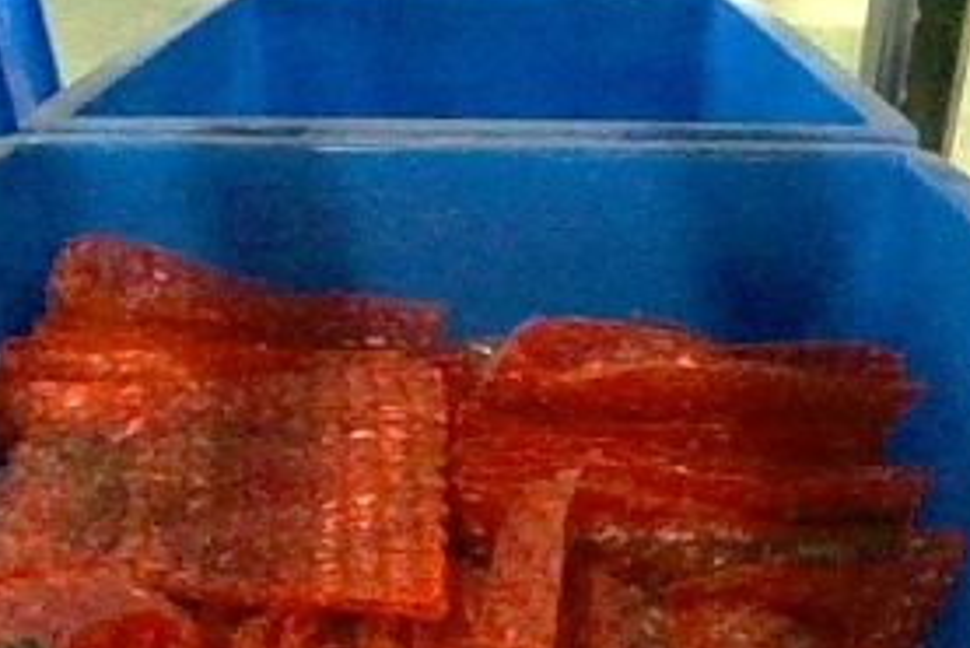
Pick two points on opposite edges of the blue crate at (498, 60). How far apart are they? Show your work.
Real size ≈ 35.8 cm
Edge pixels: (121, 58), (835, 63)
Apparent size = sqrt((835 - 121)^2 + (63 - 58)^2) = 714 px
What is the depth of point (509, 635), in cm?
35.3
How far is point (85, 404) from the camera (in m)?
0.456
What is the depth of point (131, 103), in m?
0.669
